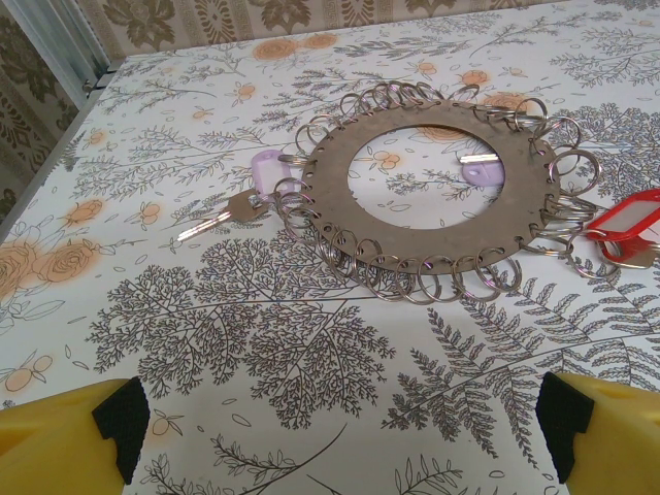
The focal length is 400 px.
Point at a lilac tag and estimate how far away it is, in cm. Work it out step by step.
Position in the image: (480, 174)
Edges: (463, 176), (503, 173)
Size in the image = √((503 − 463)² + (176 − 173)²) = 40 px
True size ≈ 2.2 cm
Distance from the camera = focal length × true size ÷ size in the image = 400 × 2.2 ÷ 40 = 22.0 cm
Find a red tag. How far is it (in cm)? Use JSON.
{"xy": [635, 213], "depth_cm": 18.9}
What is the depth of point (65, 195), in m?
0.263
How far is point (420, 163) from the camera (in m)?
0.238
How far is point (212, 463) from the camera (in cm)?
15.0
